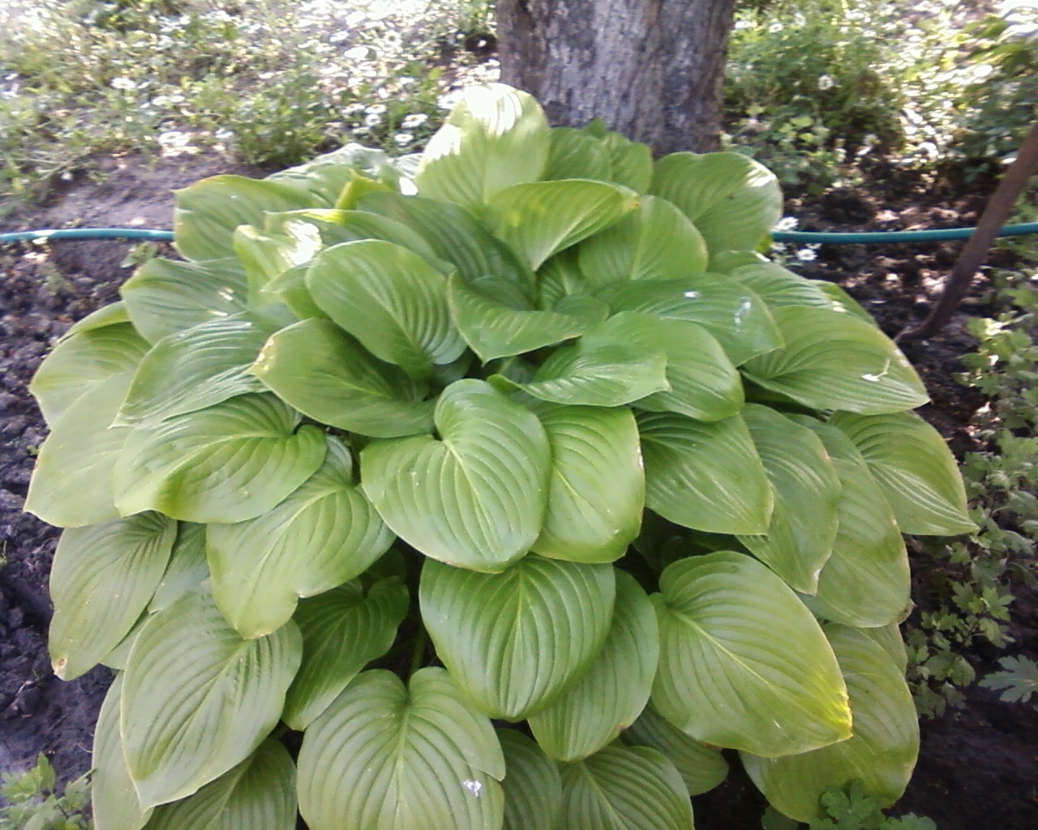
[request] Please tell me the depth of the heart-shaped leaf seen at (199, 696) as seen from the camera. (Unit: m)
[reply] Approx. 0.833 meters.
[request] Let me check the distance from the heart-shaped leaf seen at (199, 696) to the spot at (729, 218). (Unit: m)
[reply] Approx. 0.812 meters.
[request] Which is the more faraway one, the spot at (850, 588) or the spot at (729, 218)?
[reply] The spot at (729, 218).
